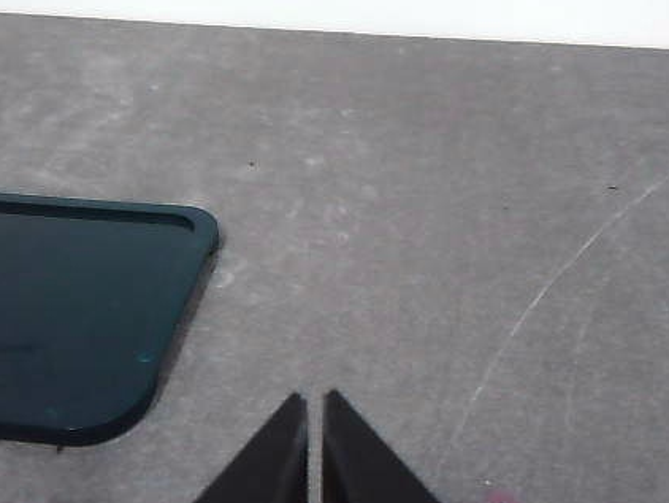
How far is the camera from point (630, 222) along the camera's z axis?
41.0 centimetres

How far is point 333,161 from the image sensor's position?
0.462 m

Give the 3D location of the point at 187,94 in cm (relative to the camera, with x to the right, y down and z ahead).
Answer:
(-11.3, -12.1, 54.6)

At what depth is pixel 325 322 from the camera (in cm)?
32.6

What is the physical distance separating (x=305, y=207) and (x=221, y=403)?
158 millimetres

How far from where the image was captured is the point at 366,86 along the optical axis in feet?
1.886

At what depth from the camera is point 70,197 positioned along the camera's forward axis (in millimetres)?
407

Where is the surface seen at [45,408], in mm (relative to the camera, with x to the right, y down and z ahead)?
(-110, 60, 270)

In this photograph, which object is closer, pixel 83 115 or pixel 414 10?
pixel 83 115

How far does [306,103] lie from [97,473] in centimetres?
35.0

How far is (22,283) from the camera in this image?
0.337m

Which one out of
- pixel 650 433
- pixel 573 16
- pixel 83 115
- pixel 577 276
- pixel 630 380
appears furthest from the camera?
pixel 573 16

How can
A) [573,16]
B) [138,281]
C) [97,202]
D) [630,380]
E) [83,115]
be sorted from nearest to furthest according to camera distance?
[630,380] → [138,281] → [97,202] → [83,115] → [573,16]

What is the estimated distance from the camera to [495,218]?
409mm

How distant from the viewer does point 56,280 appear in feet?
1.116

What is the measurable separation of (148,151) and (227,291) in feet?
0.533

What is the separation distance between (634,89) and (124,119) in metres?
0.399

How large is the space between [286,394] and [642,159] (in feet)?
1.036

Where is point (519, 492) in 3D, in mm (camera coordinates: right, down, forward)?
(64, 84, 253)

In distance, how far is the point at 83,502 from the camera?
0.241m

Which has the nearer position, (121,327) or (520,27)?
(121,327)

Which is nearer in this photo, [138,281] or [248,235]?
[138,281]

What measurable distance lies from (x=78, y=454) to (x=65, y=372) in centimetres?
4.2
